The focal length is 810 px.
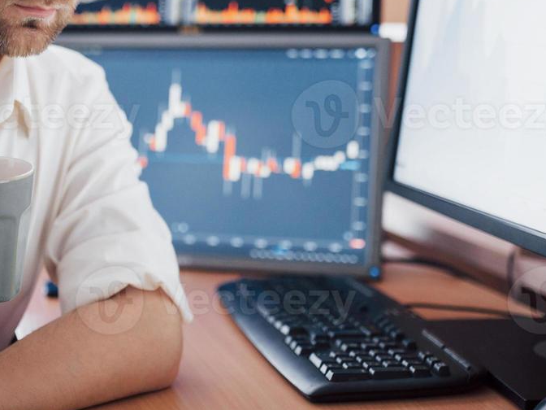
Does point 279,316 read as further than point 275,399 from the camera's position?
Yes

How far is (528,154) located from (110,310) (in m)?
0.48

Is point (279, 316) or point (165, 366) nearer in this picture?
point (165, 366)

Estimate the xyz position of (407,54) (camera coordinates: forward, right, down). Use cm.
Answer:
(112, 18, -21)

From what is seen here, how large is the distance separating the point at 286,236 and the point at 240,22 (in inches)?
14.0

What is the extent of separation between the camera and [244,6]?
1.29 m

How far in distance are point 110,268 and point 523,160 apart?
0.46 meters

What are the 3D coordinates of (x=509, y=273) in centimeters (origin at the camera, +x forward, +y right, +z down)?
(124, 34, 10)

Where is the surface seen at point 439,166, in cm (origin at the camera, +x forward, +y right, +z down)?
(106, 21, -5)

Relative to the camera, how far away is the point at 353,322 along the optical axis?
973 millimetres

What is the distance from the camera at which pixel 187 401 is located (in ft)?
2.67

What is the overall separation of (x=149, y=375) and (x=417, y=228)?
76cm

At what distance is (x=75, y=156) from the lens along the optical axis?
0.99m

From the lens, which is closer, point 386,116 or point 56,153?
point 56,153

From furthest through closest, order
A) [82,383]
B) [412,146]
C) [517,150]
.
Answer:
[412,146]
[517,150]
[82,383]

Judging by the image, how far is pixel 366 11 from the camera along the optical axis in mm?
1278

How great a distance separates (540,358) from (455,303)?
0.75ft

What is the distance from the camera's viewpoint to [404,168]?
3.71ft

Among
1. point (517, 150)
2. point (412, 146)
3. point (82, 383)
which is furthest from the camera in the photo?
point (412, 146)

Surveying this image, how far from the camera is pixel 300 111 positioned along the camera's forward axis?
1.21 meters

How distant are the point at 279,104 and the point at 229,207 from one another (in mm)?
173

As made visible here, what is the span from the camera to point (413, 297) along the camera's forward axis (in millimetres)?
1162

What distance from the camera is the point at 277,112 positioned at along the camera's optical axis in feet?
3.98
